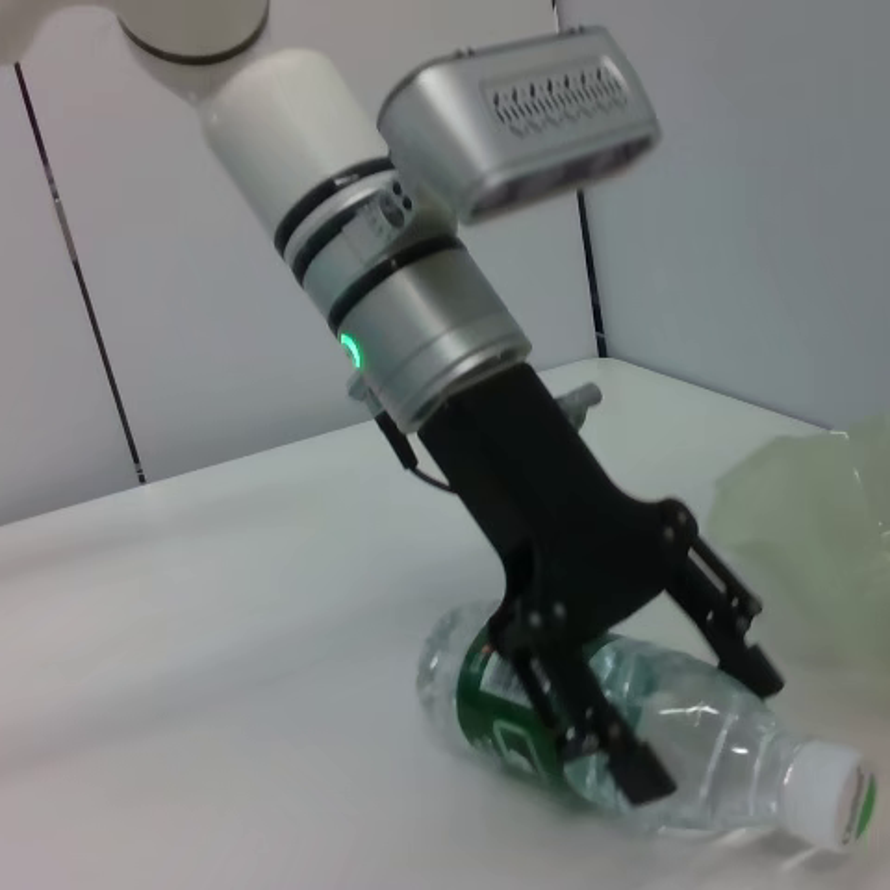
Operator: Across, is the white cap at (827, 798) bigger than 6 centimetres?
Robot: No
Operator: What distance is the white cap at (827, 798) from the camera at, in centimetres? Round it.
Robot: Close to 35 centimetres.
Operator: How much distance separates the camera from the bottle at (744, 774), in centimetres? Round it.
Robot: The camera is 37 centimetres from the bottle at (744, 774).
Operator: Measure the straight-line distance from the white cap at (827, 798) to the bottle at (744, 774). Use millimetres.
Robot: roughly 29 millimetres
